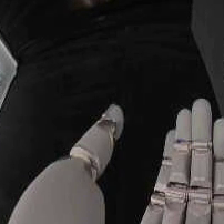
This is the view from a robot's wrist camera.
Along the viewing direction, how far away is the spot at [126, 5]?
118.4 centimetres.
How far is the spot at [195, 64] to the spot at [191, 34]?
27.6 centimetres.
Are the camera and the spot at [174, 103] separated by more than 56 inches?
No.
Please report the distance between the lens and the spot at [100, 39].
130.3 centimetres.
